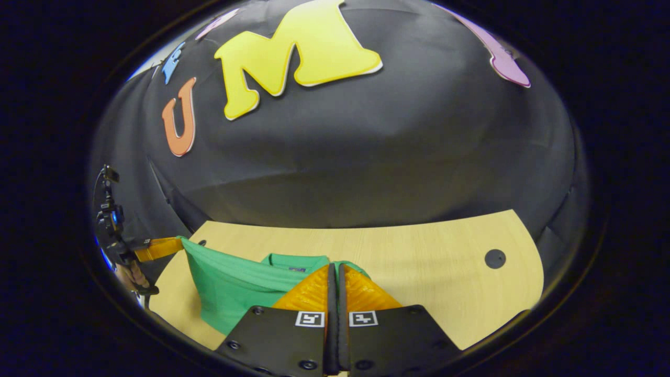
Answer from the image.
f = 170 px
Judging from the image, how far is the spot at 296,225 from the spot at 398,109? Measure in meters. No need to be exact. About 0.39 m.
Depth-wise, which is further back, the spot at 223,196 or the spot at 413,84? The spot at 223,196.
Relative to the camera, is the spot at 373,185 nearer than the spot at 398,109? No.
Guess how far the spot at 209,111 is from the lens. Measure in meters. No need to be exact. About 0.29 m.
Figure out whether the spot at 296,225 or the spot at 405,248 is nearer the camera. The spot at 405,248.
